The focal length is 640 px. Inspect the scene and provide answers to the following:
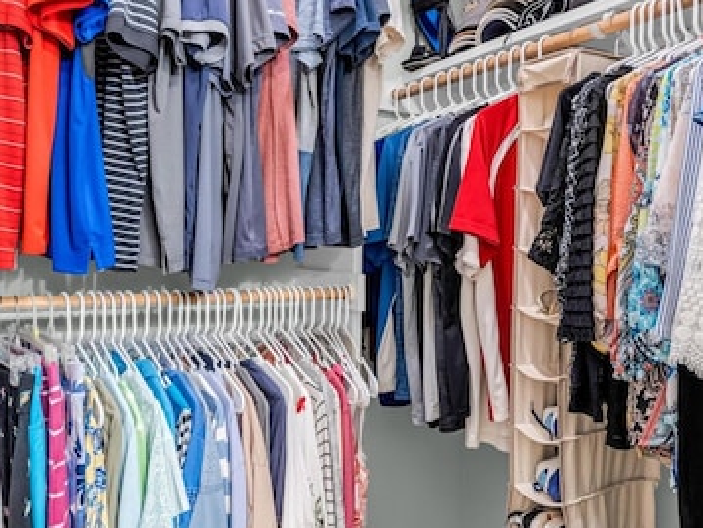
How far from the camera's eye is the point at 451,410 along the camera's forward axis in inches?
69.2

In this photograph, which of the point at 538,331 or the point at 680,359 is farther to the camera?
the point at 538,331

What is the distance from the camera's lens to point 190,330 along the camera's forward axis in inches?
61.7

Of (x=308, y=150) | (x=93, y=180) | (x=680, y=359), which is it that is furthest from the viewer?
(x=308, y=150)

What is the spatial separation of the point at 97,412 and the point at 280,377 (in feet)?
1.34

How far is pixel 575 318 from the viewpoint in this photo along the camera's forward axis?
1.28m

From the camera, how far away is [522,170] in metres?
1.56

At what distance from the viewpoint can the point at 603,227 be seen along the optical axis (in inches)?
50.5

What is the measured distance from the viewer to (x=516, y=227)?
1.57 metres

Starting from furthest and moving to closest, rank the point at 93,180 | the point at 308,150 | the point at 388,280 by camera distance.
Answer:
1. the point at 388,280
2. the point at 308,150
3. the point at 93,180

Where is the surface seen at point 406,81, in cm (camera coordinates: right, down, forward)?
(19, -64, 225)

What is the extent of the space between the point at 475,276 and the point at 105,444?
3.20 feet

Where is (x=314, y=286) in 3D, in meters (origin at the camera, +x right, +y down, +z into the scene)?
(-0.10, 0.06, 1.75)

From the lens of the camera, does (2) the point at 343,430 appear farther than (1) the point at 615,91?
Yes

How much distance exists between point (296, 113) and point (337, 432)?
29.9 inches

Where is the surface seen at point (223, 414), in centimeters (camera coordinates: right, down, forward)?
(-27, 32, 135)

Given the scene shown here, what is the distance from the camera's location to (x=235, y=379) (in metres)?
1.44

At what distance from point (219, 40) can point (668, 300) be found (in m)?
0.98

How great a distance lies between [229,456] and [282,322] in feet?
1.40

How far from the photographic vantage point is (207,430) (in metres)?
1.33

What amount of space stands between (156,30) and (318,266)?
963 millimetres

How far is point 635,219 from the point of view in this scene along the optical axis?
1.21m

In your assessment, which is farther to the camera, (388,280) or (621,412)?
(388,280)
